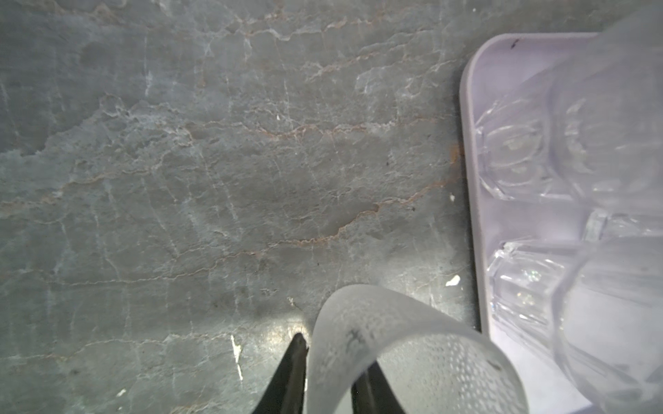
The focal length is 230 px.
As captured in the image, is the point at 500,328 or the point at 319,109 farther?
the point at 500,328

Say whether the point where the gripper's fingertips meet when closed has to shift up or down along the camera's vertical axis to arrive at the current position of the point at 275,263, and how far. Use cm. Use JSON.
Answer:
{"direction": "up", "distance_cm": 2.1}

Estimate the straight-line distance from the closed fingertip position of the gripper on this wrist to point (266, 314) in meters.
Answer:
0.057

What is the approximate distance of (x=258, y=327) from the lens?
0.137 meters

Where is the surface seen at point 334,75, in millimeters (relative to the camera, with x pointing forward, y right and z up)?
(143, 3, 77)

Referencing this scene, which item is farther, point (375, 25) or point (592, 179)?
point (375, 25)

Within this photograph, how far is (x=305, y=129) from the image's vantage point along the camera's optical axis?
14.0 centimetres

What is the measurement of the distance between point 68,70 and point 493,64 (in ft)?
0.826

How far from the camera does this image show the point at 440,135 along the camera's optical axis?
15.7cm

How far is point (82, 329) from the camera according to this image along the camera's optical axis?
0.120 m

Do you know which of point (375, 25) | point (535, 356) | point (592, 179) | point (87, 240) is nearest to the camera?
point (592, 179)

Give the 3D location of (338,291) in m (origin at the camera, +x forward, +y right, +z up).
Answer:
(0.145, 0.006, -0.047)

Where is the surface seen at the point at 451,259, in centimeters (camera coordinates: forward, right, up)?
(16.1, 8.4, -3.2)

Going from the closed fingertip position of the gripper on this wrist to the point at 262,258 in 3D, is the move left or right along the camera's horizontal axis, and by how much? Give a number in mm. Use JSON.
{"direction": "left", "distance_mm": 38}

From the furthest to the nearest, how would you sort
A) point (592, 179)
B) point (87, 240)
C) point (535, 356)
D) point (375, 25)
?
point (535, 356)
point (375, 25)
point (87, 240)
point (592, 179)

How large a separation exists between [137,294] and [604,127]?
22.1cm

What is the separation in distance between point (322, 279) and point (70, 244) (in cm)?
13.2

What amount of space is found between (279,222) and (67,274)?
109 mm

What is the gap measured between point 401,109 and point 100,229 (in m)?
0.183

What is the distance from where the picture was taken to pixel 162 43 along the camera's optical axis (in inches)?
4.90

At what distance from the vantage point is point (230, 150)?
132 millimetres

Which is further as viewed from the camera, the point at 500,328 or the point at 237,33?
the point at 500,328

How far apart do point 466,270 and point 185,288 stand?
17.9 cm

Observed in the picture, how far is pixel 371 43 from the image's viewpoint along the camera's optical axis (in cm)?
14.7

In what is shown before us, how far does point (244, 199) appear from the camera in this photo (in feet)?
0.440

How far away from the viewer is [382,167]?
150 mm

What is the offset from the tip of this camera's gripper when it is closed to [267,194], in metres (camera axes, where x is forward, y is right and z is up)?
(0.043, -0.036, 0.060)
